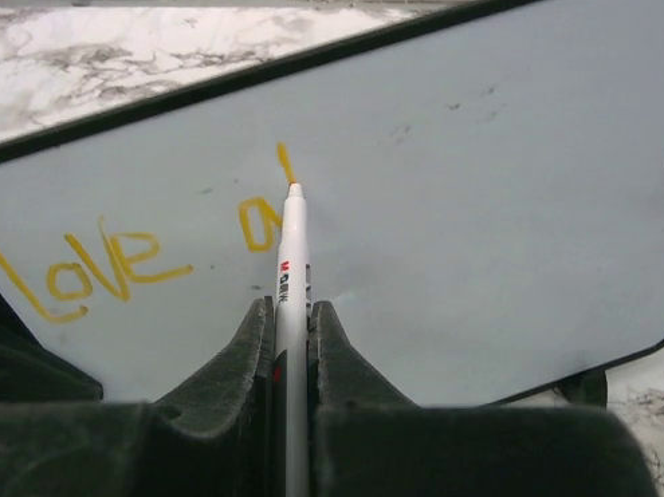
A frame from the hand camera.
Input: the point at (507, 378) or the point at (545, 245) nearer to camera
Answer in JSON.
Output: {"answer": "point at (545, 245)"}
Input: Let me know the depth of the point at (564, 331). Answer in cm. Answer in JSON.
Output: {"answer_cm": 25.0}
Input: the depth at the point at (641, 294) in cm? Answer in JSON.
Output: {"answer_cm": 24.4}
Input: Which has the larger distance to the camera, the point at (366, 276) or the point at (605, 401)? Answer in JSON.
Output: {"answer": "point at (605, 401)"}
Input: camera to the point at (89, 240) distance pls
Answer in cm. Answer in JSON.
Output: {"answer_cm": 17.6}
